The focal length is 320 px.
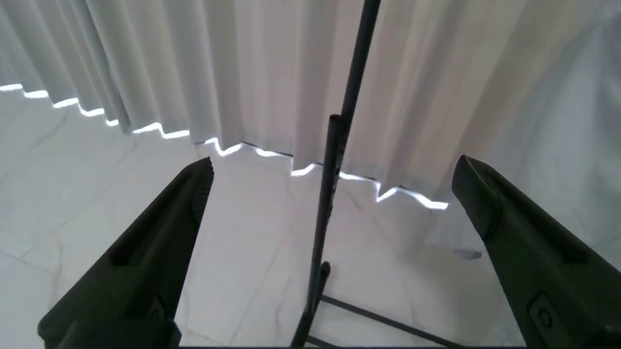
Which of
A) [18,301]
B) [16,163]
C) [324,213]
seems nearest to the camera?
[324,213]

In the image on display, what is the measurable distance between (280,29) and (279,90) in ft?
0.780

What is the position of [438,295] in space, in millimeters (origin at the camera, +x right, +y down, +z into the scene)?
(454, 412, 1089)

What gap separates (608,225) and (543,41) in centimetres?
66.9

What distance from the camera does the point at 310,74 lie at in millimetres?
1161

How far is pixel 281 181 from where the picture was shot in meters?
1.424

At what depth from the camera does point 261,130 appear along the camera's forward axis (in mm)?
1440

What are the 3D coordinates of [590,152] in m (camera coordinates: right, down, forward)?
(0.441, -0.039, 0.483)

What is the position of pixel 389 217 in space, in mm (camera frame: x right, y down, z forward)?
(344, 170, 1323)

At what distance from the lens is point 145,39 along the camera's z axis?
4.130ft

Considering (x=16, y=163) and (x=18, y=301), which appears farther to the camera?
(x=16, y=163)

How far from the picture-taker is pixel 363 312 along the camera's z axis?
1019mm

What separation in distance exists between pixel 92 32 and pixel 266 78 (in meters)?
0.783

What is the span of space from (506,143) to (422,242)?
2.422ft

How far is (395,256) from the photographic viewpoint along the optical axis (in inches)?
46.81

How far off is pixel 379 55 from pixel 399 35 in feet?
0.289

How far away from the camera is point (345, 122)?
1.765 ft

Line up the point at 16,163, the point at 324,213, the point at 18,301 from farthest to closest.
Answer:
the point at 16,163 → the point at 18,301 → the point at 324,213

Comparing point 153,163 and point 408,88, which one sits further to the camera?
point 153,163

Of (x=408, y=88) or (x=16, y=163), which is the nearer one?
(x=408, y=88)

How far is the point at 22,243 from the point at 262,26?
1.152 meters

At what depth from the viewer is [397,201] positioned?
54.86 inches

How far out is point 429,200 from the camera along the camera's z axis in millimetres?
1386
